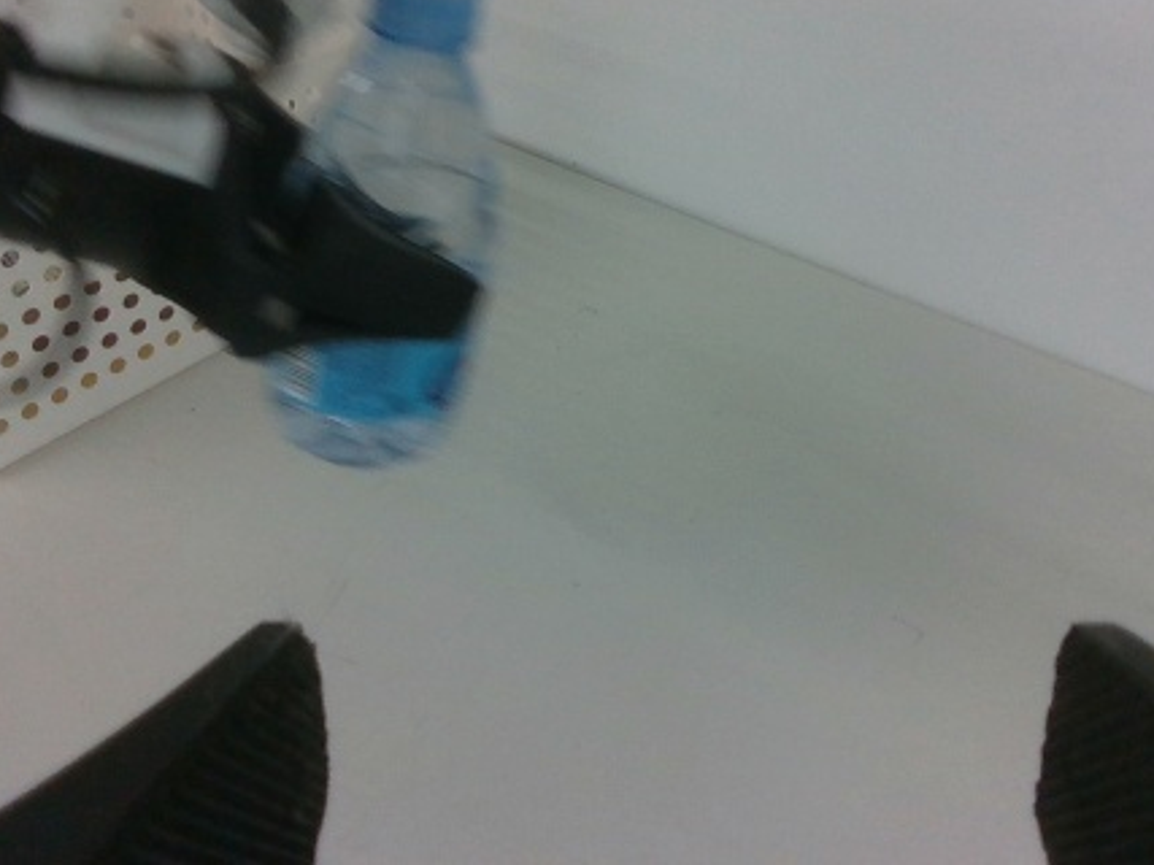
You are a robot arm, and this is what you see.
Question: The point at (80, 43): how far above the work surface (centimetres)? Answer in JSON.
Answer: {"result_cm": 28.0}

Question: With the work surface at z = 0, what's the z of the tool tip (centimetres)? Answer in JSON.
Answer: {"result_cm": 30.2}

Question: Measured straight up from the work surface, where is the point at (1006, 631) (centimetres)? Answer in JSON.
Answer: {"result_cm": 0.0}

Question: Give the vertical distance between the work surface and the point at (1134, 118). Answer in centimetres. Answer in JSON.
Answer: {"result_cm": 14.1}

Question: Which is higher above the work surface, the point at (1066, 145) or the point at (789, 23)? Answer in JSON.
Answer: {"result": "point at (789, 23)"}

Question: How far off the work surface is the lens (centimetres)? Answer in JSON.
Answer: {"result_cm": 40.0}

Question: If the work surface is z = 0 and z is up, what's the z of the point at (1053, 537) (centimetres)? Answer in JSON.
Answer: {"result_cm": 0.0}

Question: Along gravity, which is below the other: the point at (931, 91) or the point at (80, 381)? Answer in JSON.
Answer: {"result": "point at (80, 381)"}

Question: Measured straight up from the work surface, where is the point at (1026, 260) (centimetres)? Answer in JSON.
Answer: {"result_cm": 5.1}

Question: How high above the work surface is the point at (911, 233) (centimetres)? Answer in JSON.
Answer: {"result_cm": 4.3}

